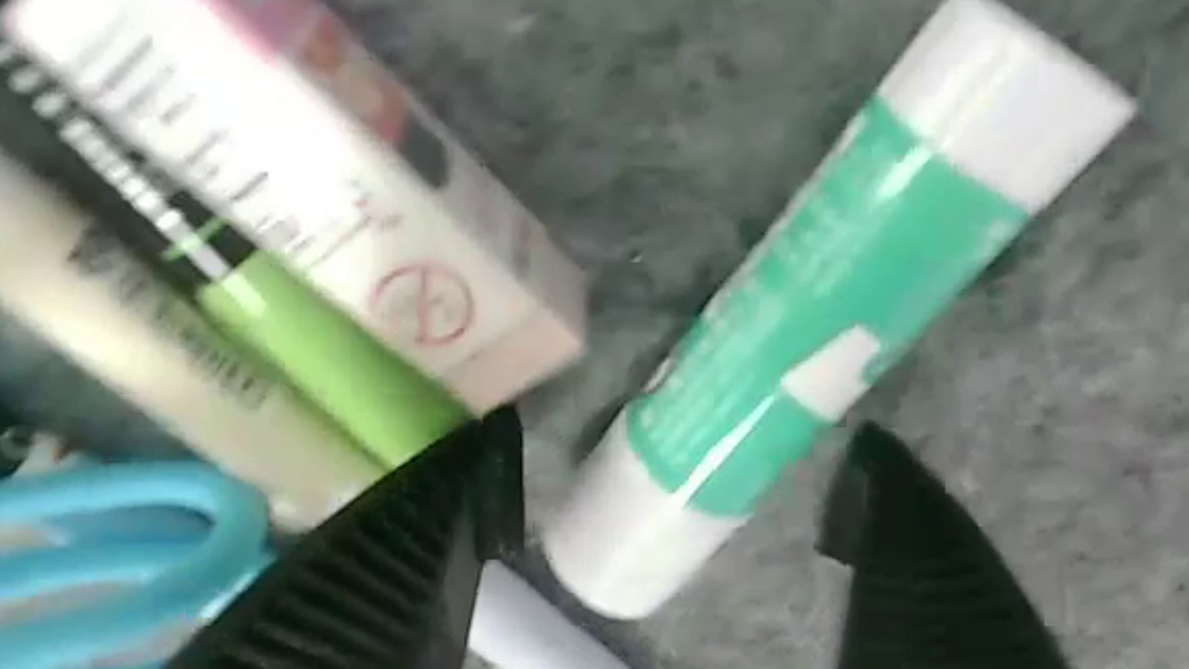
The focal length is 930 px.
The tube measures 1.9 cm across.
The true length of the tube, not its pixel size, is 8.2 cm.
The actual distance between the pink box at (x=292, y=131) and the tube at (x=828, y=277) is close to 5.5 cm.
